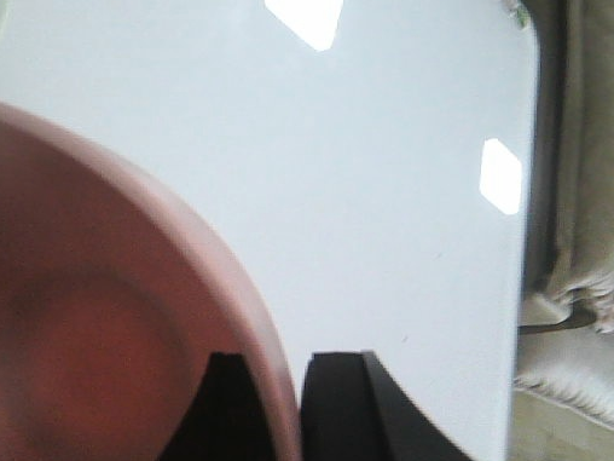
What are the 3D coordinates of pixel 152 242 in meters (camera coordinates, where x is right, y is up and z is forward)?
(-0.038, -0.003, 0.143)

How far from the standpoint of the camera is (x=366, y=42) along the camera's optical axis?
484 millimetres

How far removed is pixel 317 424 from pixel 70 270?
89 mm

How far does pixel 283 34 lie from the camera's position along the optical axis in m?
0.417

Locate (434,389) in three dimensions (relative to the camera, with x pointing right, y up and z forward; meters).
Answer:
(0.104, -0.130, 0.492)

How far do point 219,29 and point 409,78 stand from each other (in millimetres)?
202

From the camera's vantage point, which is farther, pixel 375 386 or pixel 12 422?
pixel 12 422

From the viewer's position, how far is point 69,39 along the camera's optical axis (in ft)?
0.997

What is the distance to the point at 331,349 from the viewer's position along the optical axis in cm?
41.3

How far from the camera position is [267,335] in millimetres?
121

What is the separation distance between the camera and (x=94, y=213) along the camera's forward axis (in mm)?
139

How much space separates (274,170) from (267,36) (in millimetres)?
92

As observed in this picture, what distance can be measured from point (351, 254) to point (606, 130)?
84.4 centimetres

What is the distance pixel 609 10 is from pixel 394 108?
0.893m

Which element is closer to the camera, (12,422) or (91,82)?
(12,422)

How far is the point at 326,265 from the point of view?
419 mm

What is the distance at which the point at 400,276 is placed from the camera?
1.572 ft

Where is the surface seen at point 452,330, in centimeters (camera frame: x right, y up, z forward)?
(12.6, -8.7, 52.2)

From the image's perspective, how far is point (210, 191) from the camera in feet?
1.166

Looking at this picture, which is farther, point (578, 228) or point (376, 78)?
point (578, 228)

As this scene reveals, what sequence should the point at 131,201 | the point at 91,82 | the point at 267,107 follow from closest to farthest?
the point at 131,201 → the point at 91,82 → the point at 267,107

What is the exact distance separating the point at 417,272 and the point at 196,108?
9.33 inches

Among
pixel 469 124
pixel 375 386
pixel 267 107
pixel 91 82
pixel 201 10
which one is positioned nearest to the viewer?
pixel 375 386
